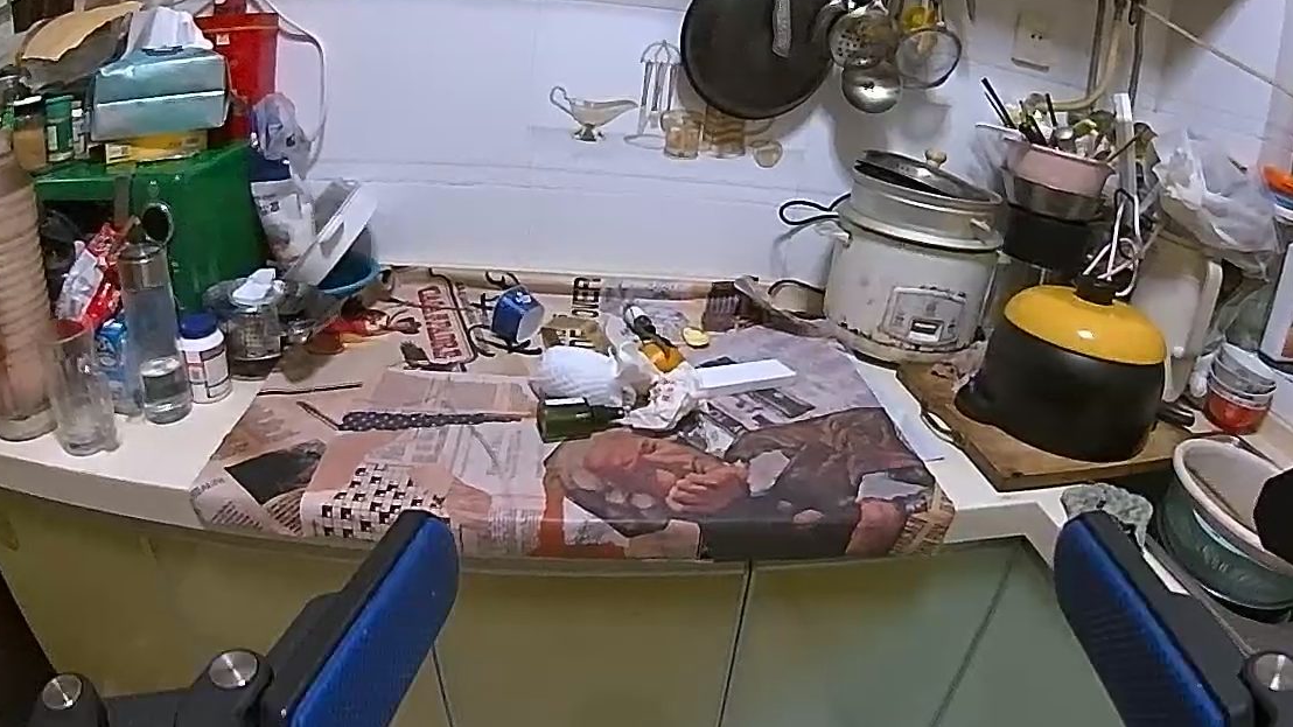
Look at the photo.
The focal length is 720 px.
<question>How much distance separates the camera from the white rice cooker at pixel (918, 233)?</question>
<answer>~37.1 in</answer>
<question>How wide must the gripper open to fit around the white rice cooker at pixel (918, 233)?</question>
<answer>~9.2 in</answer>
